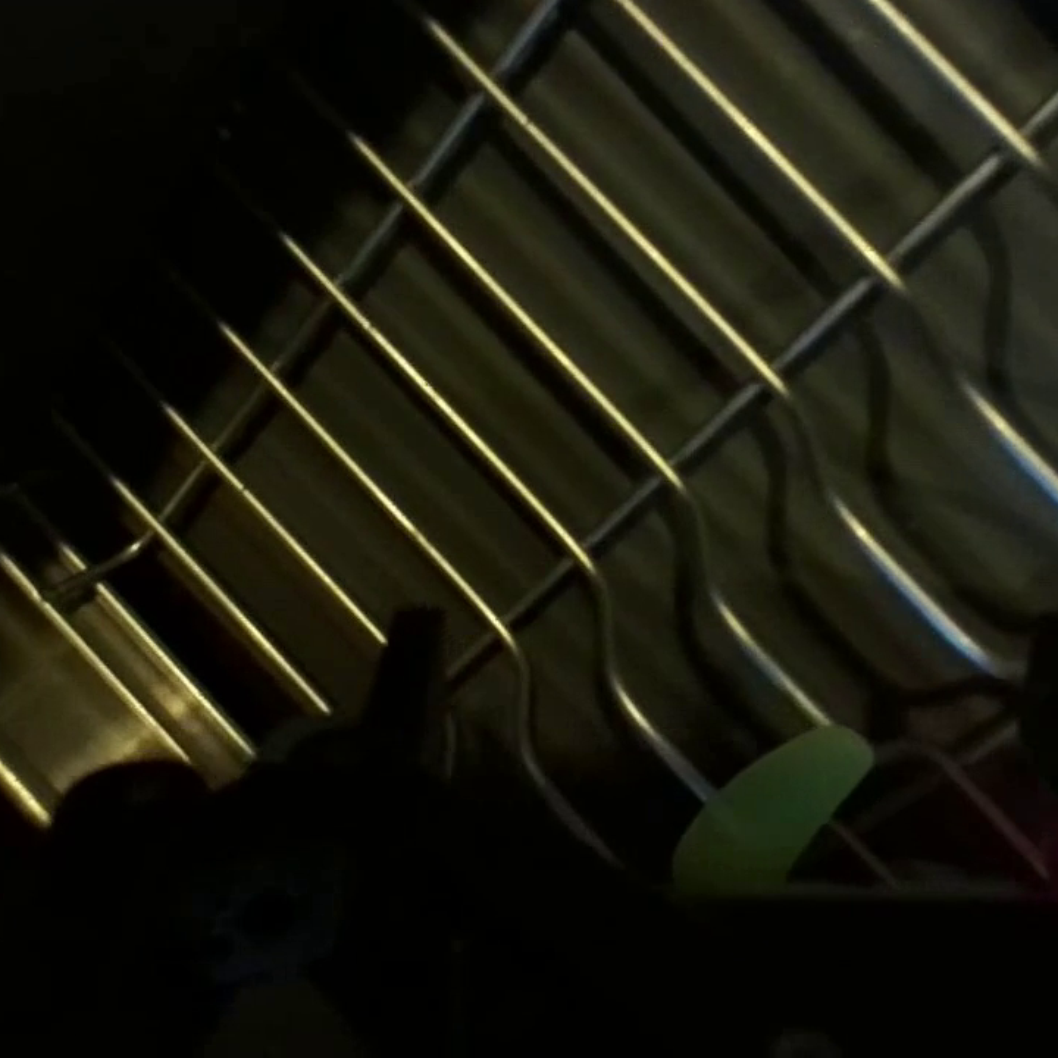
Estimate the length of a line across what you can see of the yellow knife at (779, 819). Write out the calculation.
True span ≈ 2.0 cm
Edges: (728, 782), (810, 842)
Span in the image = √((810 - 728)² + (842 - 782)²) = 102 px
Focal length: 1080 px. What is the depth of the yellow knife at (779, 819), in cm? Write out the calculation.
Distance from the camera = focal length · true span / span in the image = 1080 · 2.0 / 102 = 21.2 cm
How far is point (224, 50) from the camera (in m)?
0.230
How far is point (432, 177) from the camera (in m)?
0.251
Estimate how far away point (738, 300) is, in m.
0.238
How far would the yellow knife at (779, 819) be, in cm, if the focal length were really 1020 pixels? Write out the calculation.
Distance from the camera = focal length · true span / span in the image = 1020 · 2.0 / 102 = 20.0 cm
